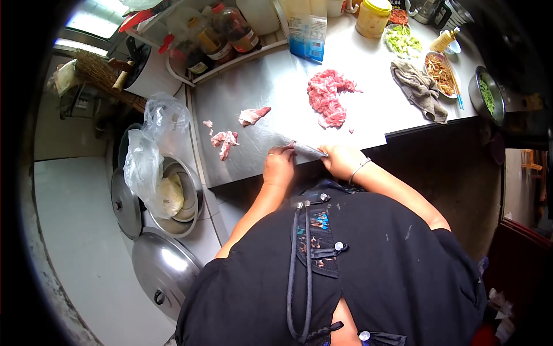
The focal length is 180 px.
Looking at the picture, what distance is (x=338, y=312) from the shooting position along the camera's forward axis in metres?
0.137

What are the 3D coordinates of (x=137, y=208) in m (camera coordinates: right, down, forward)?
(-0.668, 0.131, 0.553)

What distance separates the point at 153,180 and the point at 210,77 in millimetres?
408

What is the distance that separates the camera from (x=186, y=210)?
0.547 m

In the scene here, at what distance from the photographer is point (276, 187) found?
42.5 cm

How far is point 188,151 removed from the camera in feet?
1.694

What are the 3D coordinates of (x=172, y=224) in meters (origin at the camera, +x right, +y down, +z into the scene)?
(-0.406, 0.159, 0.502)

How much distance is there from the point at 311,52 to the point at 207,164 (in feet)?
1.636

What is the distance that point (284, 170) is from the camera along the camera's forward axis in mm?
432

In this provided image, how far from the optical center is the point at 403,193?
0.947 ft

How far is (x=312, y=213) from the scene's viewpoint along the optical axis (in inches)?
9.65

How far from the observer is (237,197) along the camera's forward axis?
0.717 metres

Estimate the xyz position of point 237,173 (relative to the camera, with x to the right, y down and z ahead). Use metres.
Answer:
(-0.164, -0.017, 0.538)

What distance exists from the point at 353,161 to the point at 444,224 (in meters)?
0.232

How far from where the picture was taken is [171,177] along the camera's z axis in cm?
51.2
